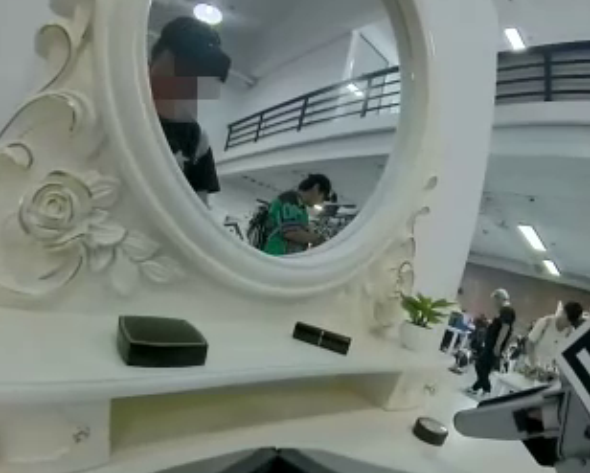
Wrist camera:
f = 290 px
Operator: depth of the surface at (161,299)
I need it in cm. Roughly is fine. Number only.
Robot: 28
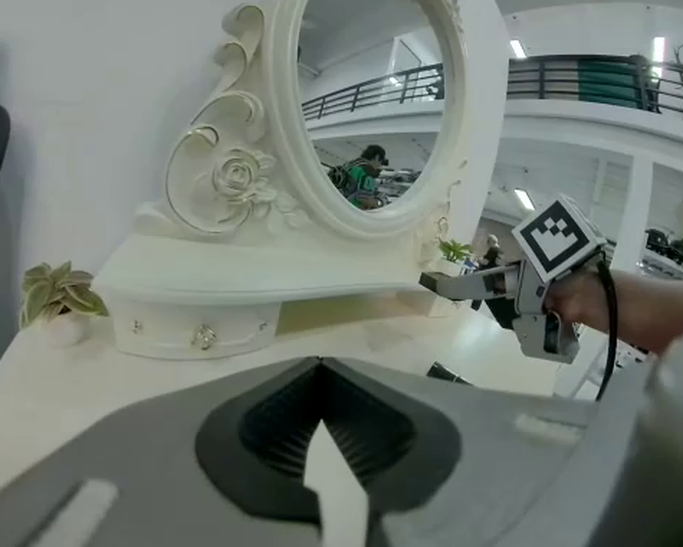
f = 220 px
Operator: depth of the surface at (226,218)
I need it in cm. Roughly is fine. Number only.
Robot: 26
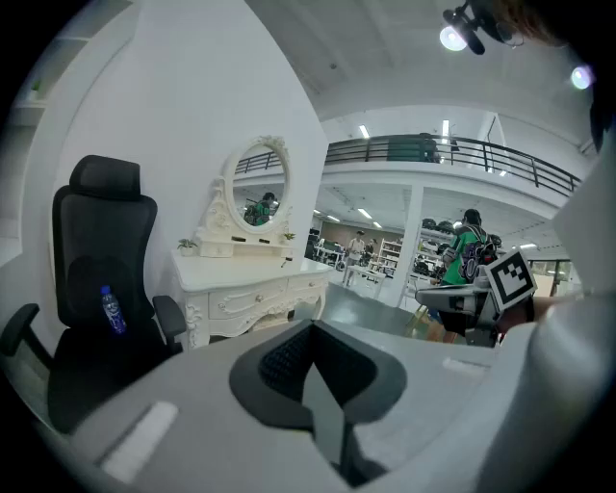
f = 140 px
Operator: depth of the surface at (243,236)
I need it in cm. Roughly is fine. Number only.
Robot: 89
